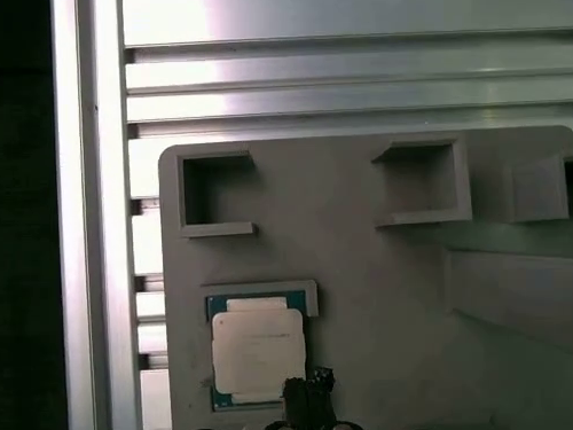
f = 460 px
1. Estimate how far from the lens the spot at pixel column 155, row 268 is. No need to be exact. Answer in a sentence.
The camera sees the spot at pixel column 155, row 268 at a depth of 0.23 meters.
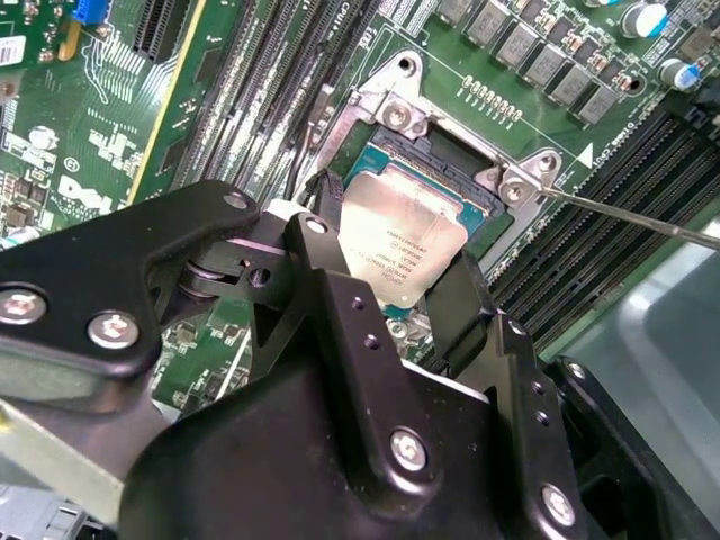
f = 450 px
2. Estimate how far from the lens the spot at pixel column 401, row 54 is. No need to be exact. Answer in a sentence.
The camera sees the spot at pixel column 401, row 54 at a depth of 0.13 meters.
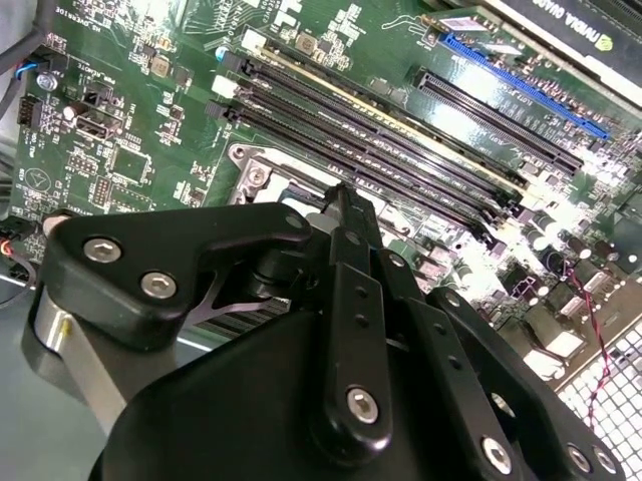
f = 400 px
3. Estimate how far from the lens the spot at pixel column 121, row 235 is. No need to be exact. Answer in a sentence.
The camera sees the spot at pixel column 121, row 235 at a depth of 0.08 meters.
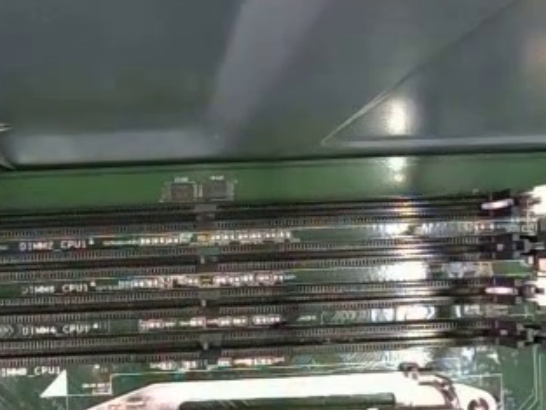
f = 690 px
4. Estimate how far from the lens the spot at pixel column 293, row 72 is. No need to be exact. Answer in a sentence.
The camera sees the spot at pixel column 293, row 72 at a depth of 0.11 meters.
